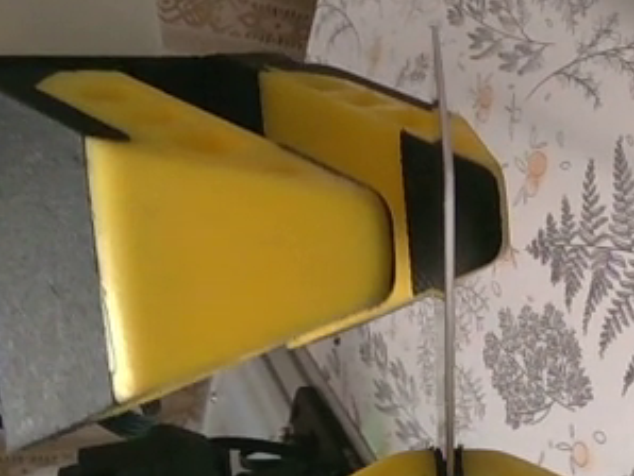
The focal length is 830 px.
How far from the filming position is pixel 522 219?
1.188 ft

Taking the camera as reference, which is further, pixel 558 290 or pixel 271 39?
pixel 271 39

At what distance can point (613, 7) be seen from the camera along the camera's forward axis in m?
0.31

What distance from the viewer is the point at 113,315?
113 millimetres

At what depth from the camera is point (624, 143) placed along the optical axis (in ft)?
0.99

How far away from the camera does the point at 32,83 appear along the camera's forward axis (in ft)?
0.44

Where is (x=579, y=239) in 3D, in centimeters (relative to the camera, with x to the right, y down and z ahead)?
(10.5, 0.1, 32.3)

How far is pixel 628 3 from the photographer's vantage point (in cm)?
30.6

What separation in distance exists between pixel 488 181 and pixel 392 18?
0.39m

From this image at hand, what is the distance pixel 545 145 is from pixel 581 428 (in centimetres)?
11.8

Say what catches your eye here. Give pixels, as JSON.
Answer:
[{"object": "thin credit card", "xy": [449, 275]}]

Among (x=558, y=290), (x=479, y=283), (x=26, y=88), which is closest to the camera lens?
(x=26, y=88)

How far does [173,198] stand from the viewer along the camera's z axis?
4.29 inches

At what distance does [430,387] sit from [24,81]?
324 millimetres

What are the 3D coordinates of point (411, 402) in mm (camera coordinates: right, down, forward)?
(51, 86, 442)

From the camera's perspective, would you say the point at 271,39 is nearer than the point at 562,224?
No

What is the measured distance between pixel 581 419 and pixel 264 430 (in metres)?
0.36

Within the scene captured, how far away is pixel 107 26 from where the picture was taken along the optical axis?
6.69 inches
